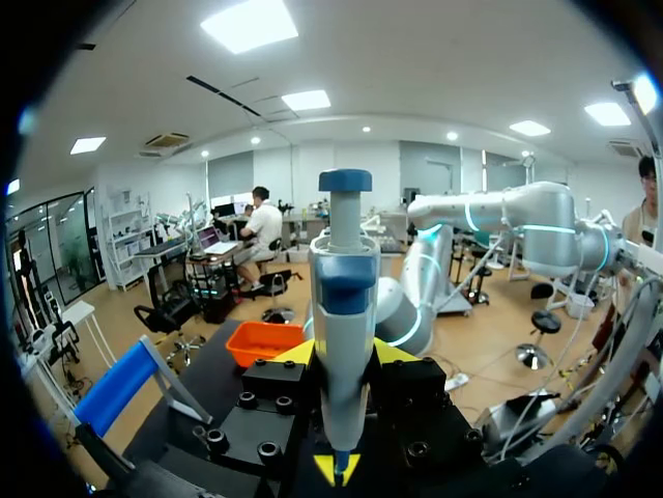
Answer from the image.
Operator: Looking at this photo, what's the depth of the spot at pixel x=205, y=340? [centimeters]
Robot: 174.7
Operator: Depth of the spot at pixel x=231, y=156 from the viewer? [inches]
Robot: 200.4
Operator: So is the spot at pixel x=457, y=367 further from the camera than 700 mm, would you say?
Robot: yes
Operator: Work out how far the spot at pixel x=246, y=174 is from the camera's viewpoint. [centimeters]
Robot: 524.6
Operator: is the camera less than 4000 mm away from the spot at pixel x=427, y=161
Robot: yes
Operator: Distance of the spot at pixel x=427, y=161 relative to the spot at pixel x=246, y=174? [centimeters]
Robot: 488.1
